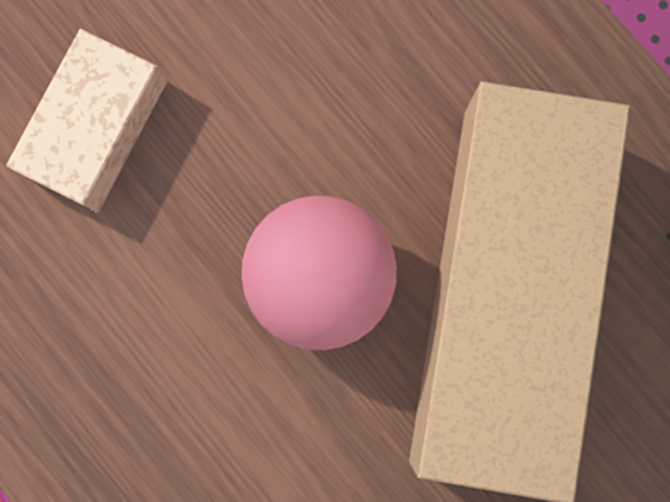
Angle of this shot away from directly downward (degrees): 6
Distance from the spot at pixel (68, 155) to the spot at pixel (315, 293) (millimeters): 115
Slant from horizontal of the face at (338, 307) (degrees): 35
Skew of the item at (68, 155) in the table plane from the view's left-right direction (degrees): 64
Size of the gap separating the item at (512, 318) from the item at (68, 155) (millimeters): 121
